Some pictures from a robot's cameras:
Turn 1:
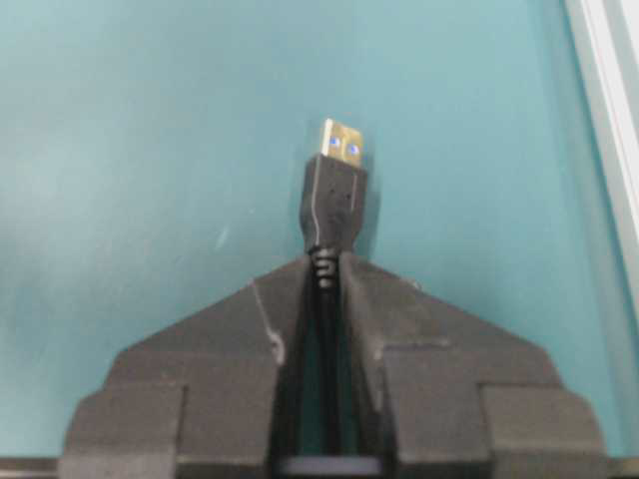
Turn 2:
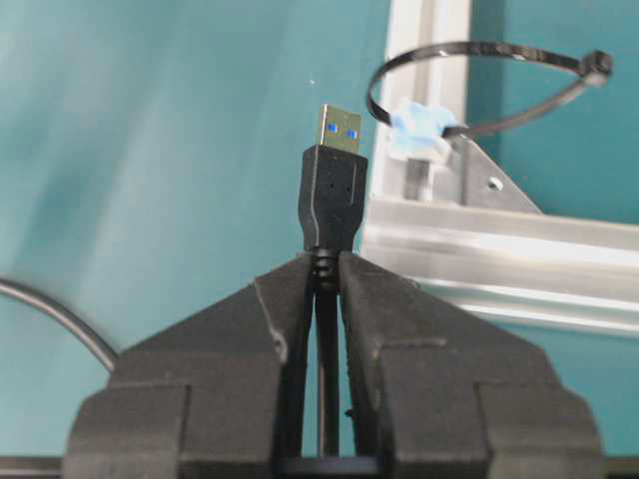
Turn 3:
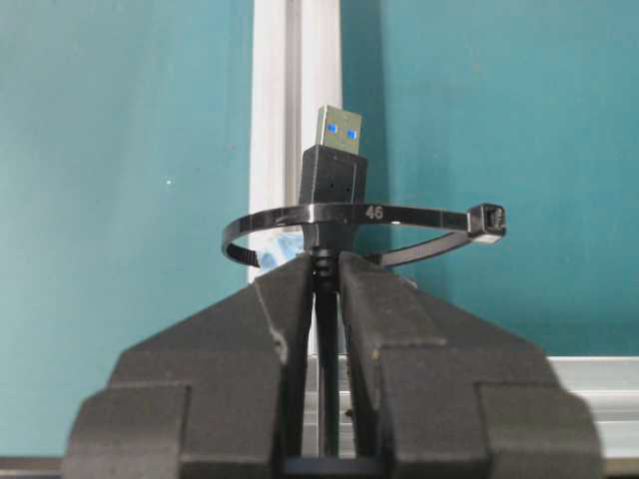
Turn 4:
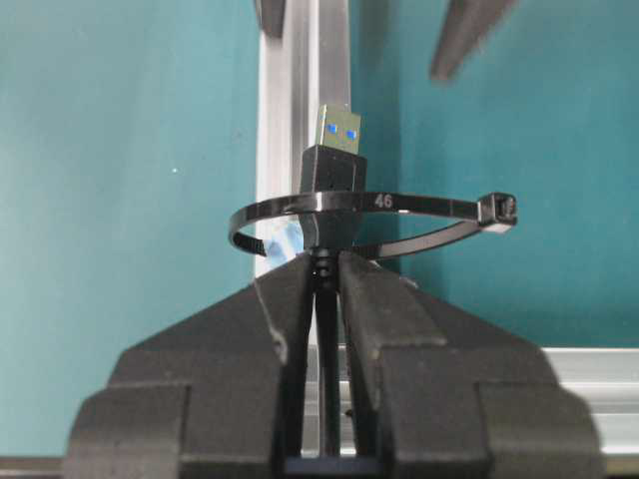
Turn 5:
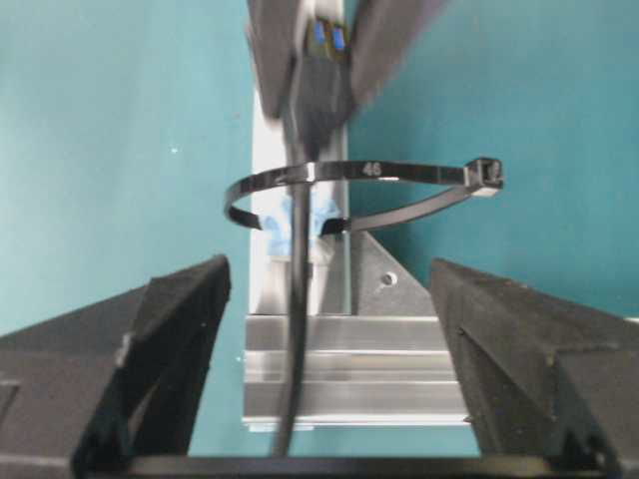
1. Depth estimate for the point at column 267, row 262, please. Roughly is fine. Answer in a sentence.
The point at column 267, row 262 lies at roughly 19 cm from the camera.
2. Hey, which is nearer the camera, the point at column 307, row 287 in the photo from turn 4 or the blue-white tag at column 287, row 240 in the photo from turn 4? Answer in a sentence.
Of the point at column 307, row 287 in the photo from turn 4 and the blue-white tag at column 287, row 240 in the photo from turn 4, the shallower in depth is the point at column 307, row 287 in the photo from turn 4.
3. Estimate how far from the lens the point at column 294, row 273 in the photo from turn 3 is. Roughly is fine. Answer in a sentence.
Seen from the camera, the point at column 294, row 273 in the photo from turn 3 lies at a depth of 13 cm.
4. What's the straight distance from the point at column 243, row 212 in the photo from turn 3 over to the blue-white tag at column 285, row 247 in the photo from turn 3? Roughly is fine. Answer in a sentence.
The point at column 243, row 212 in the photo from turn 3 and the blue-white tag at column 285, row 247 in the photo from turn 3 are 5 cm apart.
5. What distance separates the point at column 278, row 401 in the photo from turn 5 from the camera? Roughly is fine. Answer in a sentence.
As far as I can tell, the point at column 278, row 401 in the photo from turn 5 is 18 cm from the camera.
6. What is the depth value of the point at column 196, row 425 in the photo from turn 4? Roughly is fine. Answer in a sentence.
The range from the camera to the point at column 196, row 425 in the photo from turn 4 is 8 cm.
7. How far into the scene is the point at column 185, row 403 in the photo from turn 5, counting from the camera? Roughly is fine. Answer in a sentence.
The z-distance from the camera to the point at column 185, row 403 in the photo from turn 5 is 13 cm.
